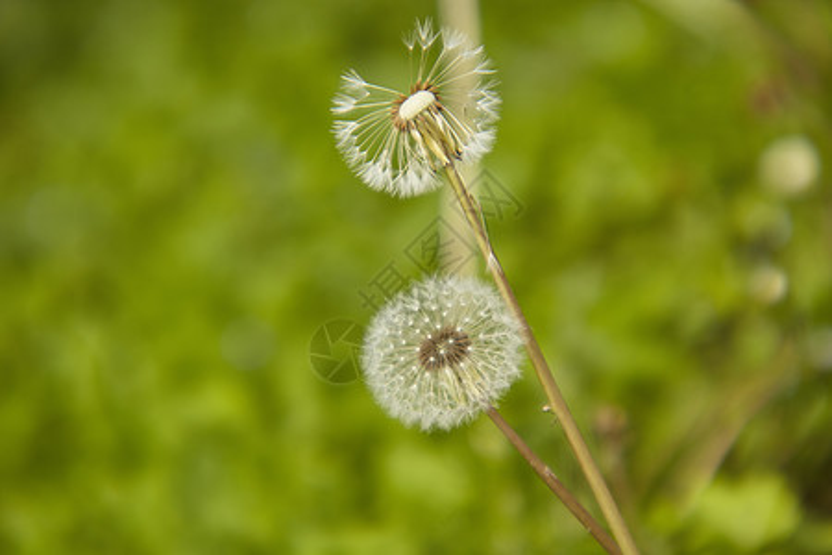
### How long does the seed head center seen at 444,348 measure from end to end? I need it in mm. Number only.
14

